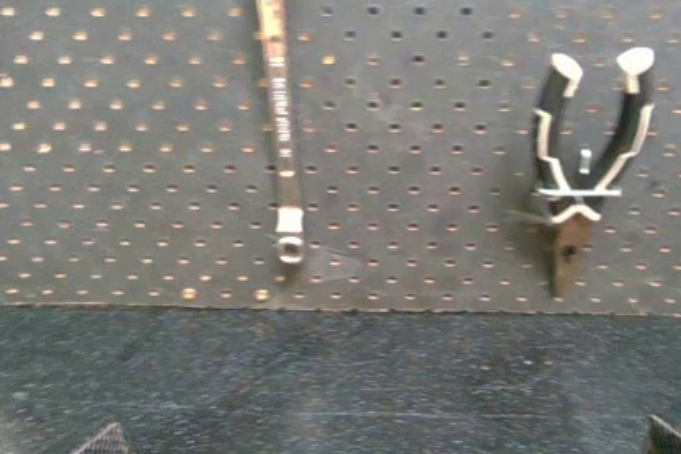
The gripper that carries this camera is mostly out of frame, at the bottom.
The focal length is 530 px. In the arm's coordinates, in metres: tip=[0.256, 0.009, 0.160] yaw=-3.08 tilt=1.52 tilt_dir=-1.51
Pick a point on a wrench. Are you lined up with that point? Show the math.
Wrench: at (281, 116)
Where the gripper would land, going straight down: below the image
Error right in the image ≈ -0.066 m
Error up in the image ≈ 0.235 m
Image right, in the arm's axes = (cos(yaw), sin(yaw)) = (cos(-3.08), sin(-3.08)) = (-0.998, -0.062)
Image up, in the arm's axes = (-sin(yaw), cos(yaw)) = (0.062, -0.998)
Move = error right × image right + error up × image up = -0.066 × (-0.998, -0.062) + 0.235 × (0.062, -0.998) = (0.080, -0.230) m
New position = tip + move = (0.256, 0.009) + (0.080, -0.230) = (0.336, -0.221) m
Distance to move = √(0.080² + (-0.230)²) = 0.244 m
Lined up (within 0.02 m)? 0.244 ≥ 0.02, so no
